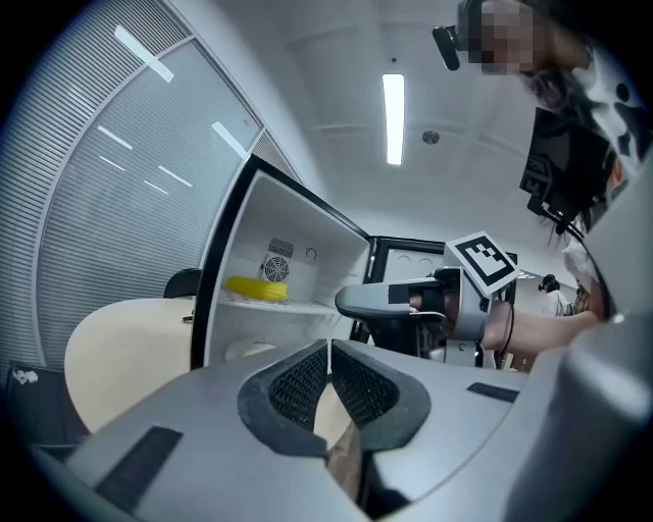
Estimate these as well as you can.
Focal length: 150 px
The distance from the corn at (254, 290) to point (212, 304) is 14cm.
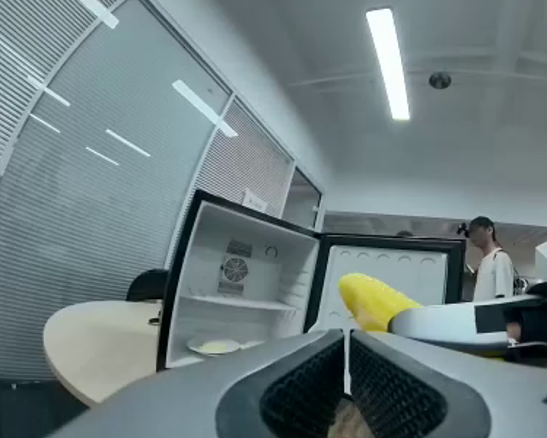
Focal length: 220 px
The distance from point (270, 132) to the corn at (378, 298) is 225cm.
